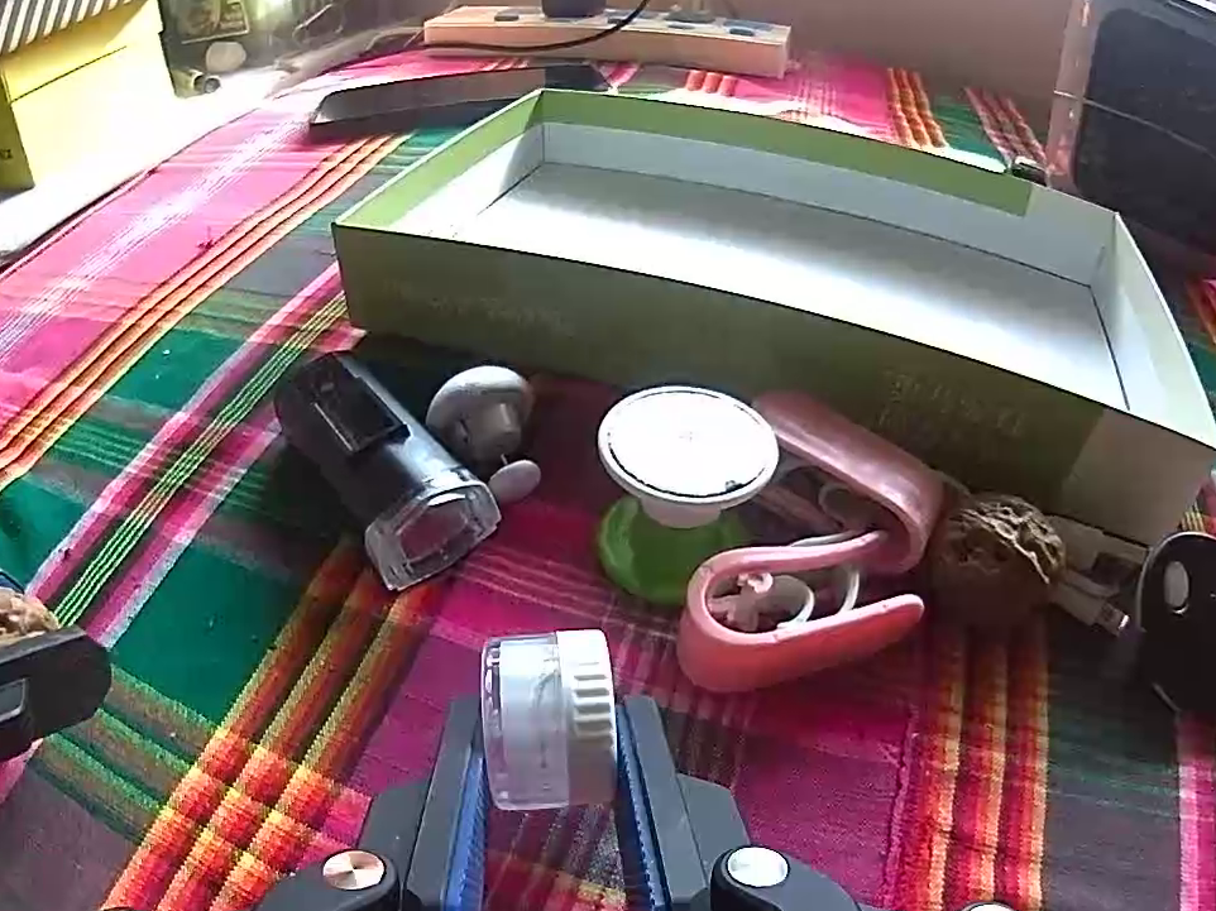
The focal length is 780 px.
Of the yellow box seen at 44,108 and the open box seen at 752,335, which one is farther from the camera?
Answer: The yellow box.
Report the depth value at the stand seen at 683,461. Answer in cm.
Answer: 14.0 cm.
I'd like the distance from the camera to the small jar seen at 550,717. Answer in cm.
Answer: 10.4 cm.
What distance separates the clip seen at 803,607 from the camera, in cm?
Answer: 14.1 cm.
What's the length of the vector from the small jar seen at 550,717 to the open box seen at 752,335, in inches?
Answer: 4.2 in.
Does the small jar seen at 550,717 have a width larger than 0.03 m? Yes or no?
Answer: No.
